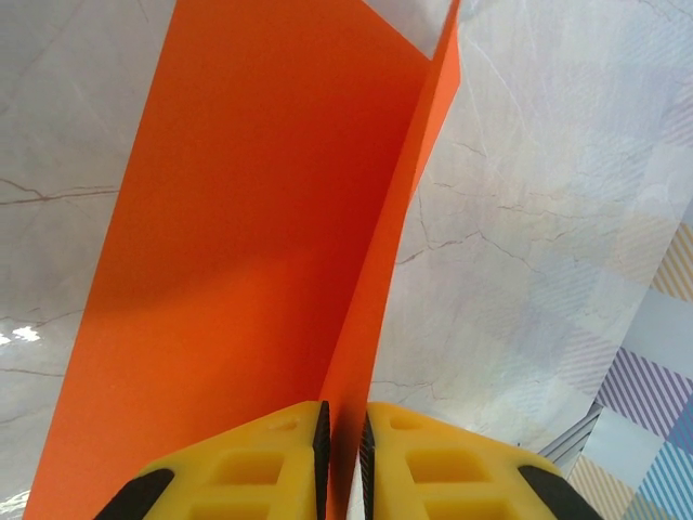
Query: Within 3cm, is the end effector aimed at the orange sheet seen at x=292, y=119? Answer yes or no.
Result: no
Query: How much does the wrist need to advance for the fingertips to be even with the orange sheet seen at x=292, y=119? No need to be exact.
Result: about 2in
